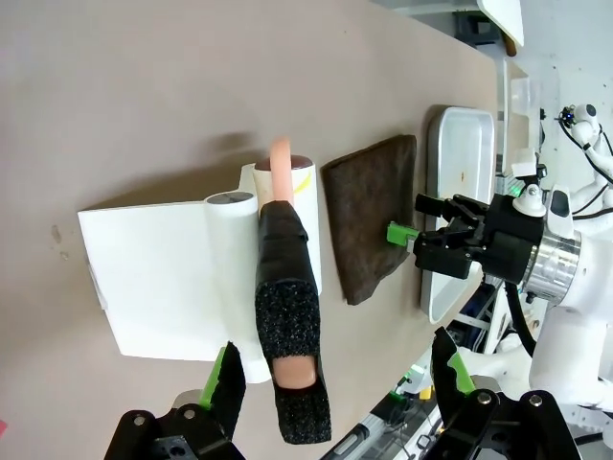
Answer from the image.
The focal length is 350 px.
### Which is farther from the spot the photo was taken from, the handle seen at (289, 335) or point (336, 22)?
The farther one is point (336, 22).

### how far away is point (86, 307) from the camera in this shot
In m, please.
About 0.19 m.

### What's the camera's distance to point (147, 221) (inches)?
It's roughly 7 in from the lens.

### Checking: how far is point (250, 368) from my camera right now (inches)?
Roughly 7 in from the viewpoint.

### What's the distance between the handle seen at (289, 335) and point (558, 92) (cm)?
Just about 377 cm.

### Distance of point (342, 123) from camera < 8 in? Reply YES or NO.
NO

